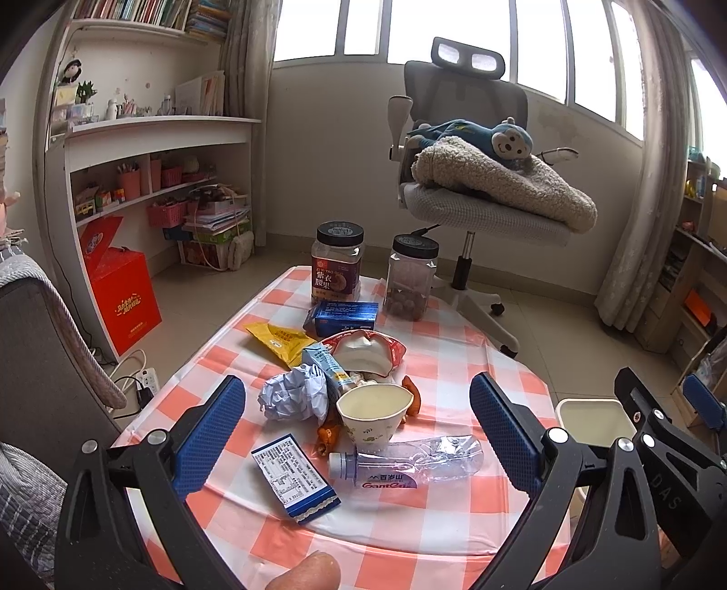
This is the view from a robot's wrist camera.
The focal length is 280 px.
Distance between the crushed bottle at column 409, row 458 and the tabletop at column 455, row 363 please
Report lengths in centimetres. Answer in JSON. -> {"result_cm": 22.2}
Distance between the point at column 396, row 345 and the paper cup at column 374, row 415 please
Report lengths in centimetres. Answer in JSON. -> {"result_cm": 14.9}
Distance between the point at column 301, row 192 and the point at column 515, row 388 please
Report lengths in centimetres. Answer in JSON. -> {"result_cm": 133.5}
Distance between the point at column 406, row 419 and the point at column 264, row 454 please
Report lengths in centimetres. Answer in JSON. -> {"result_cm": 19.9}
